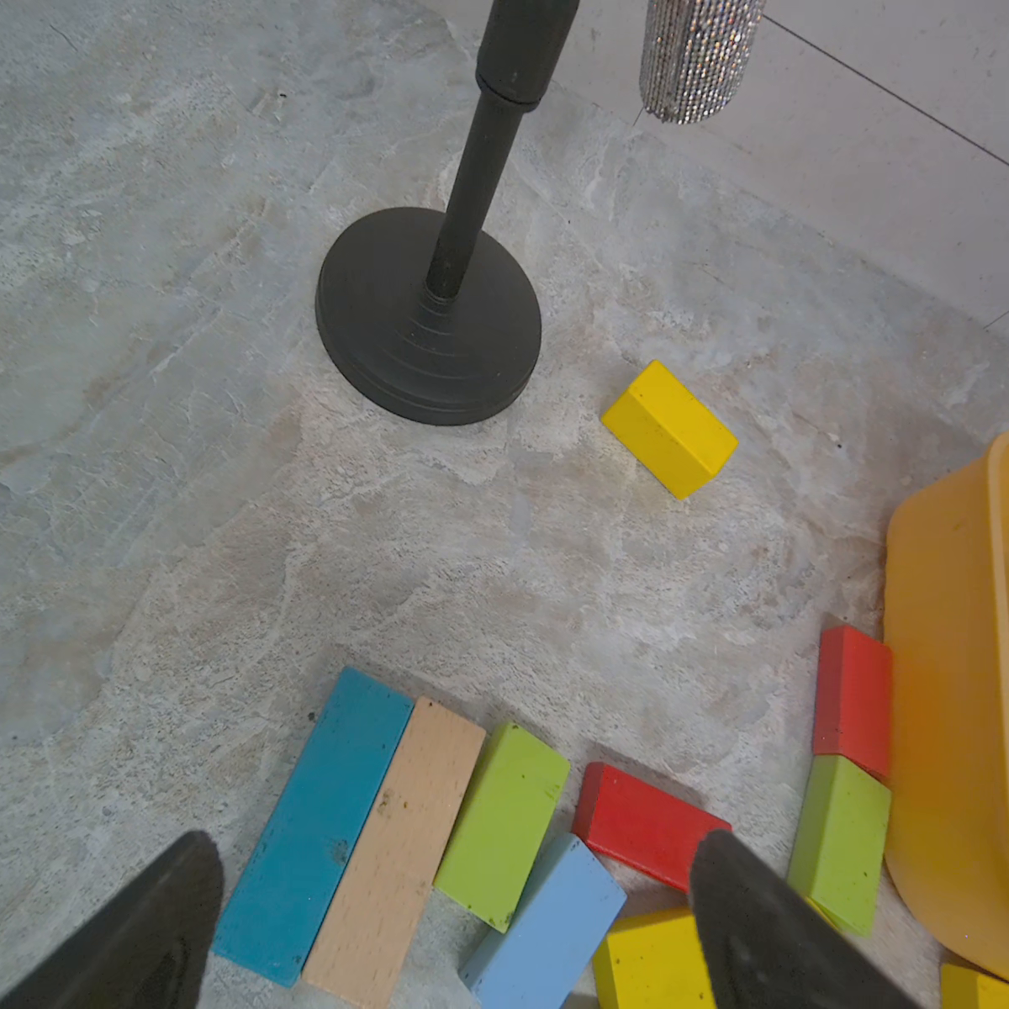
gripper aperture needed for the teal block near (282, 895)?
roughly 2.8 cm

Please estimate the real-world length of the yellow block near (658, 418), taking its longest visible dimension.
roughly 5.5 cm

Between the red block near (636, 825) and the yellow block near (658, 418), which is further from where the shot was taken?
the yellow block

Guess how far the blue bar near (523, 972) is from the lens.
roughly 18.5 cm

